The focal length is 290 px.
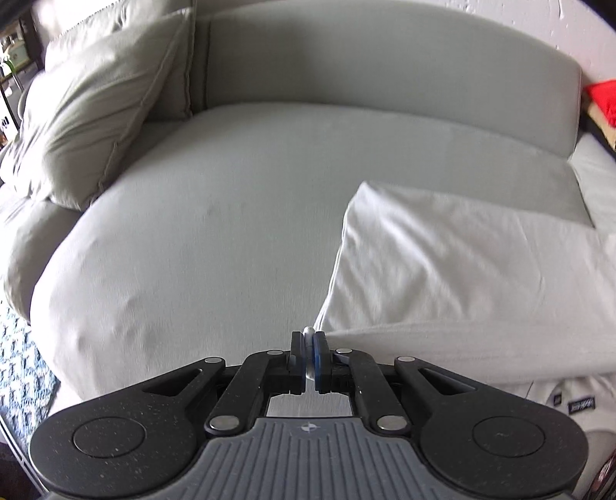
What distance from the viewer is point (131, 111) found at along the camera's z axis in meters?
0.437

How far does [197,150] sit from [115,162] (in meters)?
0.174

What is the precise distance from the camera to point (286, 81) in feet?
1.768

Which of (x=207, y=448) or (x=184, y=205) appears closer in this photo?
(x=207, y=448)

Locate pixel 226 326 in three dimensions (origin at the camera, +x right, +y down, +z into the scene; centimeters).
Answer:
(-7.7, 4.9, 25.2)

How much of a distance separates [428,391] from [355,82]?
24.09 inches

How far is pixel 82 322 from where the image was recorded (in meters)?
0.261

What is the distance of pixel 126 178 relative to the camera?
0.467 meters

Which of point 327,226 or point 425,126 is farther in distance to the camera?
point 425,126

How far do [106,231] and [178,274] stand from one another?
205 millimetres

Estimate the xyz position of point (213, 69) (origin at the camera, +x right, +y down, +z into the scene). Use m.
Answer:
(-0.245, -0.519, 0.567)

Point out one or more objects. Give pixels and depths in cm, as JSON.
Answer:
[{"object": "cushion", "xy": [100, 115], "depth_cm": 42.0}, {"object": "grey sofa", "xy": [216, 215], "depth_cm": 36.8}]

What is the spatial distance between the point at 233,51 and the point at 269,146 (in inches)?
13.38

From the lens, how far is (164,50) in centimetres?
42.5

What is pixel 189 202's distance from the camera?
1.291 feet

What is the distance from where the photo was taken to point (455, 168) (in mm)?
425

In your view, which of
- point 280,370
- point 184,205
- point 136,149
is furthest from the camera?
point 136,149

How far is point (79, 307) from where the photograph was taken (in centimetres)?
27.5
